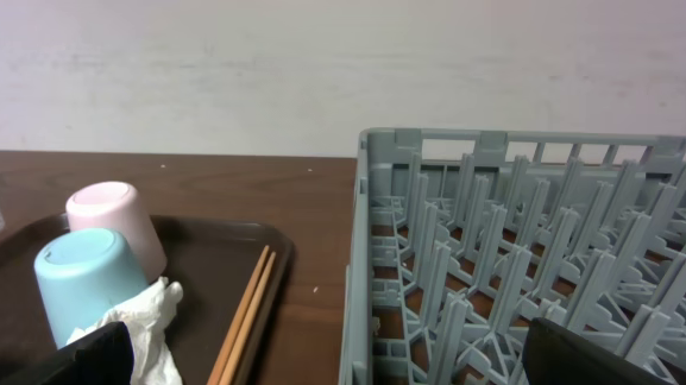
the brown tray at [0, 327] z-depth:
310 millimetres
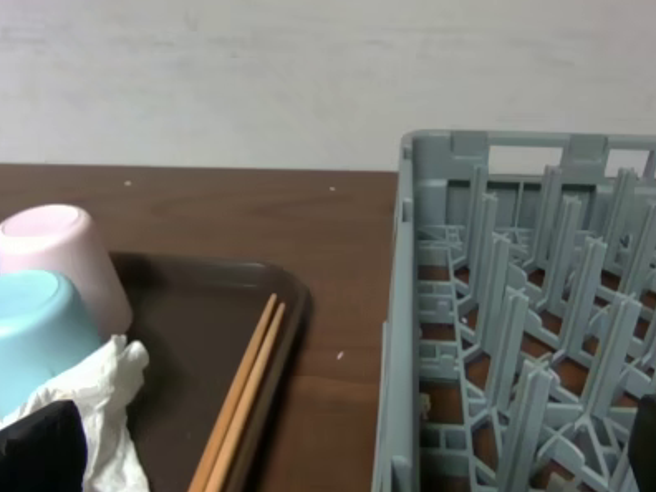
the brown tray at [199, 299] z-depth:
402 millimetres
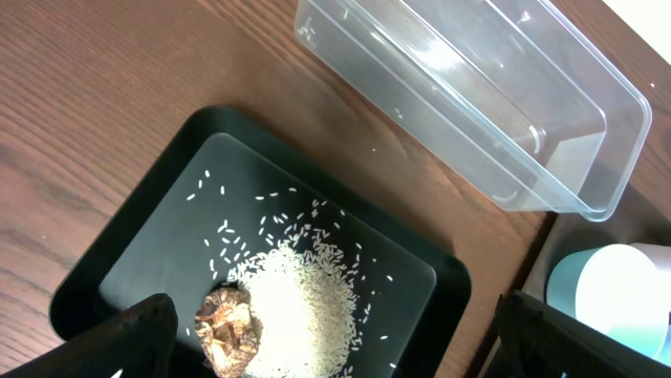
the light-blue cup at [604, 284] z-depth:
348 millimetres
